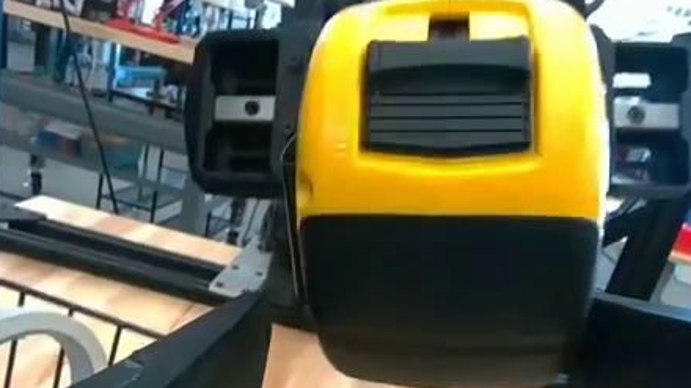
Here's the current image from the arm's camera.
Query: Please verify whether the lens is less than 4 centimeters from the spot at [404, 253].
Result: No.
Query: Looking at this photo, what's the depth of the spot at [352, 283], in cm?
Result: Approximately 8.7 centimeters.
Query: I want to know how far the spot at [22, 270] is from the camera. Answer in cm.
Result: Its depth is about 55.7 centimeters.
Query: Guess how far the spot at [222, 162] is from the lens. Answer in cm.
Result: 20.1 centimeters from the camera.
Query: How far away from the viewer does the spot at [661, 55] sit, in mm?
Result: Looks like 188 millimeters.
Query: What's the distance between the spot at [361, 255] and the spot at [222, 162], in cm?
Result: About 12.8 centimeters, straight-line.
